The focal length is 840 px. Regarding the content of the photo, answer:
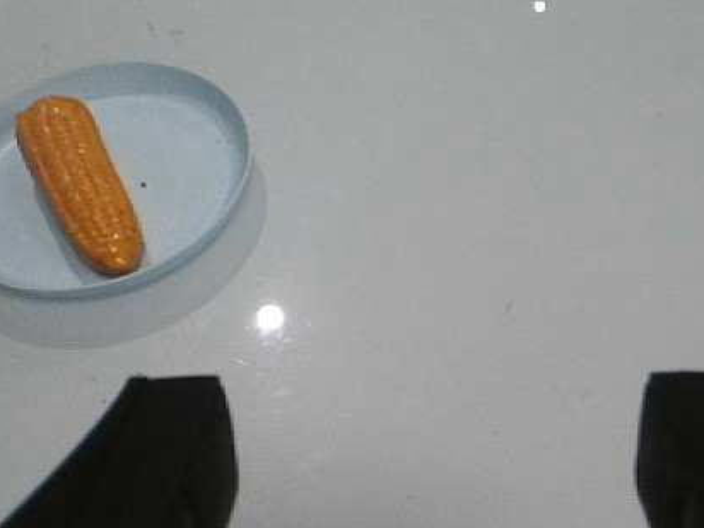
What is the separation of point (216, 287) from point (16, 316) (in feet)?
0.354

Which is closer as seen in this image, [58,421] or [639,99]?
[58,421]

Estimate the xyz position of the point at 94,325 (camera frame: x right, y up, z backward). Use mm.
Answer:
(-139, -33, -474)

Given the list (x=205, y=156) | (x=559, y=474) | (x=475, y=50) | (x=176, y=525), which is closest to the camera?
(x=176, y=525)

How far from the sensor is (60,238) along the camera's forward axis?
51.0 centimetres

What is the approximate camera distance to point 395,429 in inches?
16.71

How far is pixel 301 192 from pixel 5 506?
8.97 inches

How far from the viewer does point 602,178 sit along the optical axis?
511 millimetres

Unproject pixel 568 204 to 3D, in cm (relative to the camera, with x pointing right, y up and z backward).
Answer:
(13.1, 3.6, -50.1)

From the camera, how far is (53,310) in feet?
1.582

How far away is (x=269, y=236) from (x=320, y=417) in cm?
12.1

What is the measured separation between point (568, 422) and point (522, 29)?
30.9cm

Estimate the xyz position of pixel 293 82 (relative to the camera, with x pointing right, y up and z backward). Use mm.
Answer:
(-41, 125, -581)

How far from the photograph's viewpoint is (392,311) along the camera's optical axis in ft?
1.526

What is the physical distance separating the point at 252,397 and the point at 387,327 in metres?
0.080

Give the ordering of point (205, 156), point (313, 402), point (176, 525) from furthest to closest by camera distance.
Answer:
point (205, 156) → point (313, 402) → point (176, 525)

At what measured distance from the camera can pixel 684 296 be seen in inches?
18.02

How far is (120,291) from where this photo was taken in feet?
1.591

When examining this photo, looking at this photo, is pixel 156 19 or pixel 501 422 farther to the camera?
pixel 156 19

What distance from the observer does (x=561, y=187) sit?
0.510 metres

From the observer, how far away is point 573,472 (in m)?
0.405

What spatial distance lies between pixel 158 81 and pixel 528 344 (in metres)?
0.307

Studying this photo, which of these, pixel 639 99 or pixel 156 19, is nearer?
pixel 639 99
